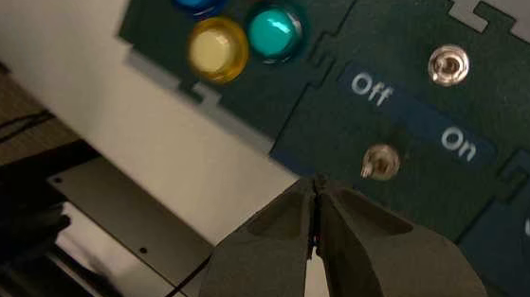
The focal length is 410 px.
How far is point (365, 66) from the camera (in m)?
0.182
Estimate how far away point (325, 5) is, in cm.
18.0
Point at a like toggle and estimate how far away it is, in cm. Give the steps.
Position in the image: (448, 65)
Endpoints: (448, 44), (448, 86)
Apparent size = 86 - 44 = 42 px
Actual size ≈ 1.8 cm
Depth = focal length × actual size / apparent size = 410 × 1.8 / 42 = 17.6 cm
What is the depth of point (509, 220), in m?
0.177
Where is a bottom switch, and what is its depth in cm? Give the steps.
Position in the image: (379, 164)
Endpoints: (362, 162), (400, 162)
Apparent size = 400 - 362 = 38 px
Actual size ≈ 1.7 cm
Depth = focal length × actual size / apparent size = 410 × 1.7 / 38 = 18.3 cm
